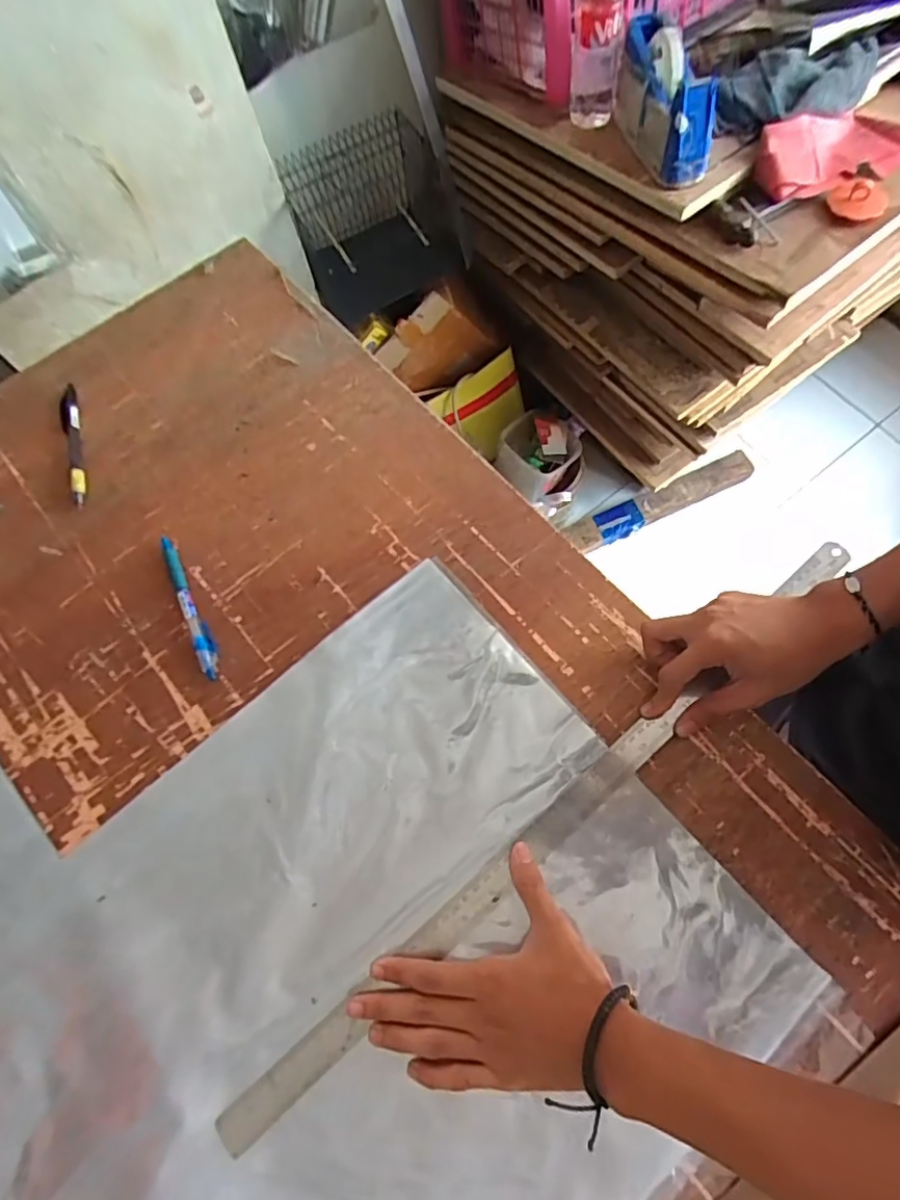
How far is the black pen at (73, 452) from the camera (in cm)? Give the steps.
Edges: (66, 385), (81, 505)
Actual size across the line of sight ~ 11.4 cm
Size in the image = sqrt((81 - 66)**2 + (505 - 385)**2) = 121 px
Focal length ~ 580 px
Distance from the camera = focal length * actual size / size in the image = 580 * 11.4 / 121 = 54.6 cm
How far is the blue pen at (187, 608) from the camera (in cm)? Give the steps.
Edges: (164, 536), (216, 680)
Actual size across the line of sight ~ 13.1 cm
Size in the image = sqrt((216 - 164)**2 + (680 - 536)**2) = 153 px
Distance from the camera = focal length * actual size / size in the image = 580 * 13.1 / 153 = 49.7 cm
